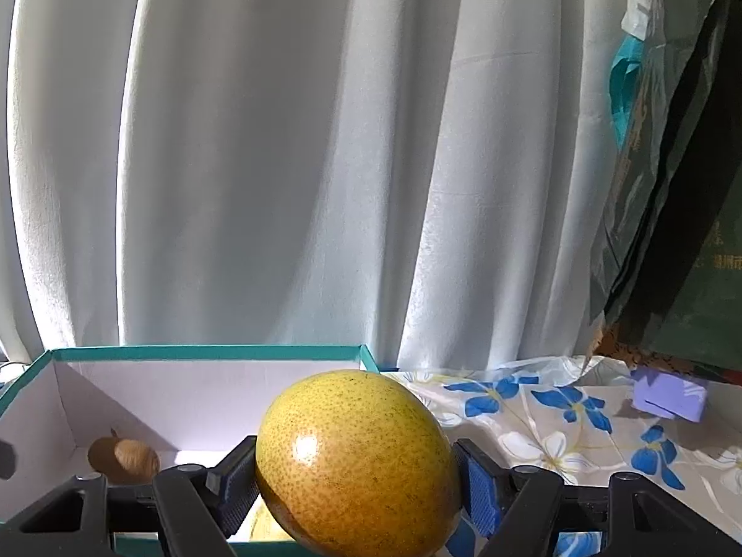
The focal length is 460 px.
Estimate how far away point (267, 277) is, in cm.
51.6
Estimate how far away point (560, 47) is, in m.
0.401
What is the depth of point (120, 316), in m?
0.486
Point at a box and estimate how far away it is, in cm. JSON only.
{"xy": [190, 401], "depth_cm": 38.1}
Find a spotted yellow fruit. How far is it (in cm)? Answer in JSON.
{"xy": [358, 477], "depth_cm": 10.3}
